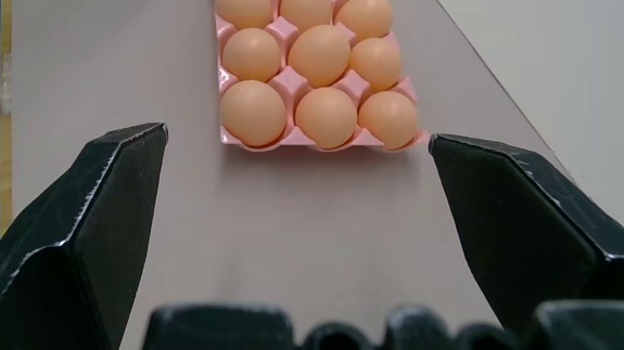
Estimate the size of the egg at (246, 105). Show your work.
Physical size ≈ 4.2 cm
Edge pixels: (229, 88), (278, 137)
Size in pixels = √((278 - 229)² + (137 - 88)²) = 69 px
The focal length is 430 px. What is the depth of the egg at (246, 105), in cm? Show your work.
Depth = focal length × physical size / size in pixels = 430 × 4.2 / 69 = 26.2 cm
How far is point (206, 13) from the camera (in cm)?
36.0
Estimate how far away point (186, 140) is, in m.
0.277
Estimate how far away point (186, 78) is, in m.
0.312
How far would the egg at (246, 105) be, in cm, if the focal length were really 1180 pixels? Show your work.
Depth = focal length × physical size / size in pixels = 1180 × 4.2 / 69 = 71.8 cm
